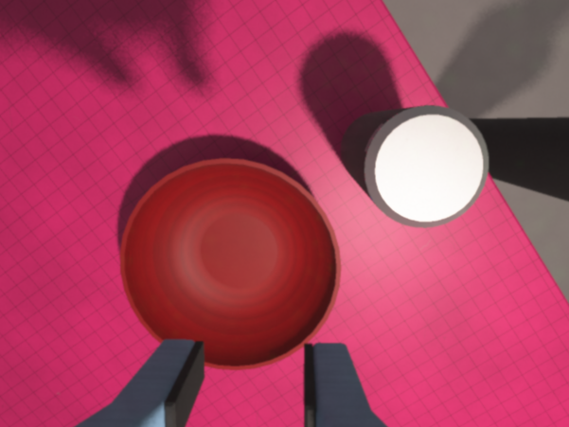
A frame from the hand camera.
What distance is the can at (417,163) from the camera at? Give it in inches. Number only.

7

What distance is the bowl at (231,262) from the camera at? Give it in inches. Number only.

13

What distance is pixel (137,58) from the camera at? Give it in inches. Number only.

12

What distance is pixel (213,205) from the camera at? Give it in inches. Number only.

13

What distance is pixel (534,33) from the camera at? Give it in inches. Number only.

40

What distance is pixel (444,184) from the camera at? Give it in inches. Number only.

7

